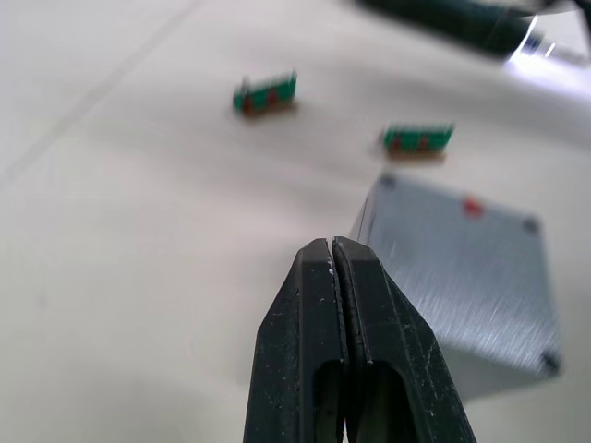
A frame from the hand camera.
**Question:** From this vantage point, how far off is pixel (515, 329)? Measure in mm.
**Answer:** I'd say 122 mm.

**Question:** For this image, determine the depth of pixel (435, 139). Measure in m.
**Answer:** Pixel (435, 139) sits about 0.250 m away.

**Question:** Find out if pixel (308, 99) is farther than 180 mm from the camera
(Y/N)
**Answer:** Y.

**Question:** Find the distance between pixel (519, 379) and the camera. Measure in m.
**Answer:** 0.120 m, roughly.

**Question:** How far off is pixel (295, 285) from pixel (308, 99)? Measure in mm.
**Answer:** It comes to 227 mm.

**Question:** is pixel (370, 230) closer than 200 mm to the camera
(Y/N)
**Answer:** Y.

